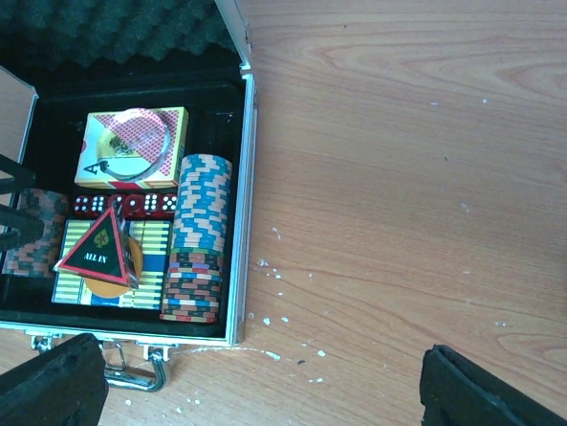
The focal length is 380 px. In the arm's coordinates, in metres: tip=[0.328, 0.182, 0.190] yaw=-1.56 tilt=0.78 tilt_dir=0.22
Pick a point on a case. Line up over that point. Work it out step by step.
Case: at (210, 81)
Where the gripper would land: (320, 341)
Gap right in the picture: about -0.072 m
Gap up in the picture: about 0.194 m
Picture right, in the arm's axes = (cos(yaw), sin(yaw)) = (cos(-1.56), sin(-1.56)) = (0.011, -1.000)
Picture up, in the arm's axes = (-sin(yaw), cos(yaw)) = (1.000, 0.011)
Move = gap right * picture right + gap up * picture up = -0.072 * (0.011, -1.000) + 0.194 * (1.000, 0.011) = (0.193, 0.074) m
New position = tip + move = (0.328, 0.182) + (0.193, 0.074) = (0.521, 0.256) m
Length of the move = sqrt(0.193^2 + 0.074^2) = 0.207 m
Lined up before the move (within 0.02 m)? 0.207 >= 0.02, so no
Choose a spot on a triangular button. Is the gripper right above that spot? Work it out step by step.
Triangular button: at (100, 256)
Where the gripper would land: (320, 341)
Gap right in the picture: about -0.150 m
Gap up in the picture: about 0.060 m
Picture right, in the arm's axes = (cos(yaw), sin(yaw)) = (cos(-1.56), sin(-1.56)) = (0.011, -1.000)
Picture up, in the arm's axes = (-sin(yaw), cos(yaw)) = (1.000, 0.011)
Move = gap right * picture right + gap up * picture up = -0.150 * (0.011, -1.000) + 0.060 * (1.000, 0.011) = (0.058, 0.151) m
New position = tip + move = (0.328, 0.182) + (0.058, 0.151) = (0.386, 0.333) m
Length of the move = sqrt(0.058^2 + 0.151^2) = 0.162 m
Lined up (within 0.02 m)? 0.162 >= 0.02, so no
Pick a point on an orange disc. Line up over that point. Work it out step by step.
Orange disc: at (102, 289)
Where the gripper would land: (320, 341)
Gap right in the picture: about -0.154 m
Gap up in the picture: about 0.037 m
Picture right, in the arm's axes = (cos(yaw), sin(yaw)) = (cos(-1.56), sin(-1.56)) = (0.011, -1.000)
Picture up, in the arm's axes = (-sin(yaw), cos(yaw)) = (1.000, 0.011)
Move = gap right * picture right + gap up * picture up = -0.154 * (0.011, -1.000) + 0.037 * (1.000, 0.011) = (0.035, 0.154) m
New position = tip + move = (0.328, 0.182) + (0.035, 0.154) = (0.363, 0.336) m
Length of the move = sqrt(0.035^2 + 0.154^2) = 0.158 m
Lined up before the move (within 0.02 m)? 0.158 >= 0.02, so no
